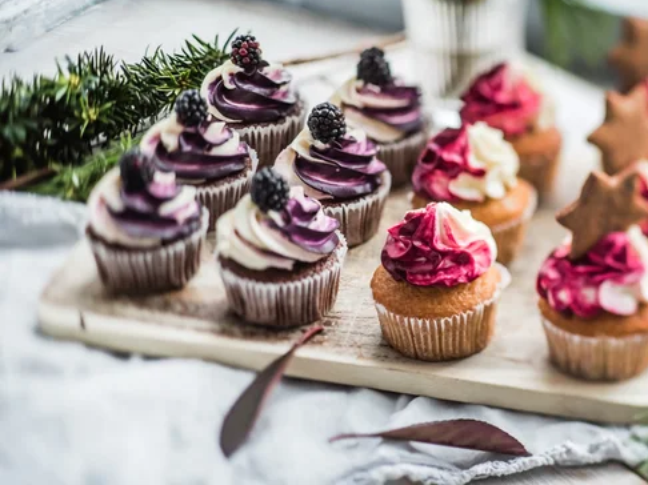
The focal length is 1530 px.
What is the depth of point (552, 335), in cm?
82.7
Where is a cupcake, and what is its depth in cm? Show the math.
Pixel: (603, 284)
Opposite edges: (600, 377), (608, 177)
Size in the image = √((608 - 600)² + (377 - 177)²) = 200 px
Physical size ≈ 10.8 cm
Depth = focal length × physical size / size in the image = 1530 × 10.8 / 200 = 82.6 cm
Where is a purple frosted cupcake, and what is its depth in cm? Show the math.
Pixel: (279, 255)
Opposite edges: (263, 169), (294, 325)
Size in the image = √((294 - 263)² + (325 - 169)²) = 159 px
Physical size ≈ 7.5 cm
Depth = focal length × physical size / size in the image = 1530 × 7.5 / 159 = 72.2 cm
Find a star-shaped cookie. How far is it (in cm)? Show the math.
Pixel: (603, 209)
Opposite edges: (570, 252), (639, 181)
Size in the image = √((639 - 570)² + (252 - 181)²) = 99 px
Physical size ≈ 5.3 cm
Depth = focal length × physical size / size in the image = 1530 × 5.3 / 99 = 81.9 cm
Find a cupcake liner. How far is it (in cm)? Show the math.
Pixel: (443, 329)
Opposite edges: (387, 341), (494, 320)
Size in the image = √((494 - 387)² + (341 - 320)²) = 109 px
Physical size ≈ 5.6 cm
Depth = focal length × physical size / size in the image = 1530 × 5.6 / 109 = 78.6 cm
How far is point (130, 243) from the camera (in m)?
0.670
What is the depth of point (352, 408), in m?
0.747
